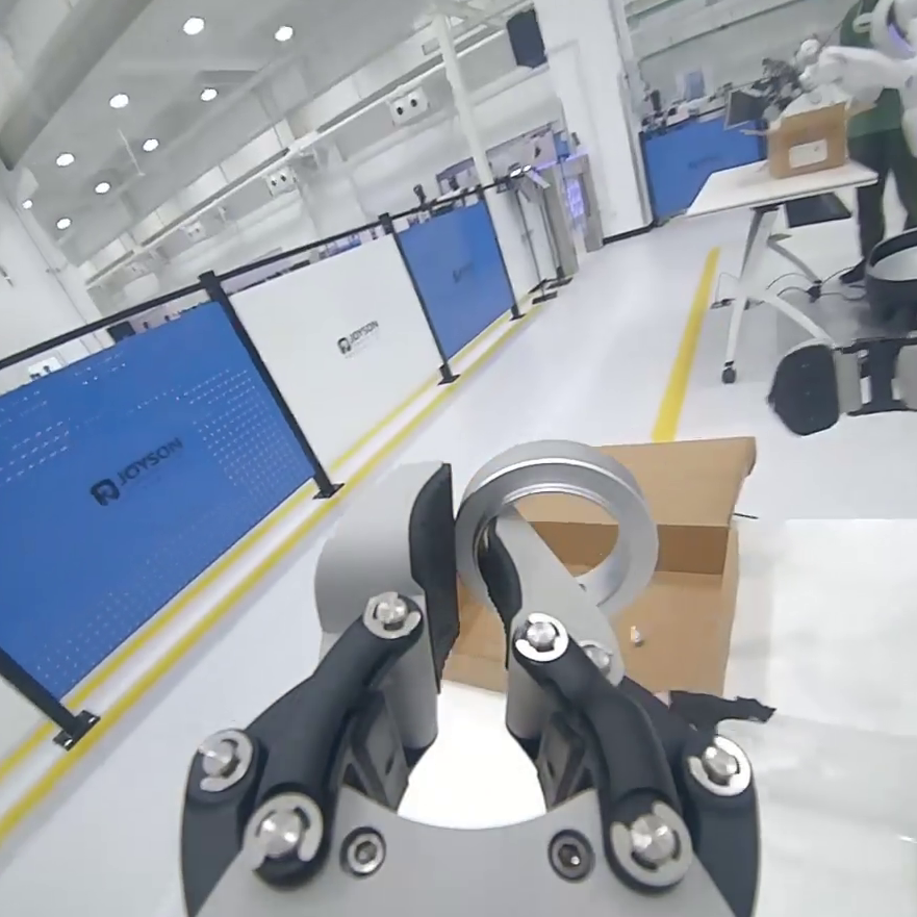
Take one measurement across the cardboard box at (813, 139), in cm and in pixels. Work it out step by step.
True size: about 21.0 cm
Opposite edges: (768, 149), (847, 133)
Size in pixels = sqrt((847 - 768)^2 + (149 - 133)^2) = 81 px
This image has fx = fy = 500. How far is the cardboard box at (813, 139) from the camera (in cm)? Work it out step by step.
Distance from the camera = focal length * true size / size in pixels = 500 * 21.0 / 81 = 129.6 cm
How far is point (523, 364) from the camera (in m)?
3.074
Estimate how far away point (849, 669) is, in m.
0.407
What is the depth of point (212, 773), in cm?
7.1
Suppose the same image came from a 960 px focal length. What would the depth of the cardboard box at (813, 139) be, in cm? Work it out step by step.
Distance from the camera = focal length * true size / size in pixels = 960 * 21.0 / 81 = 248.9 cm
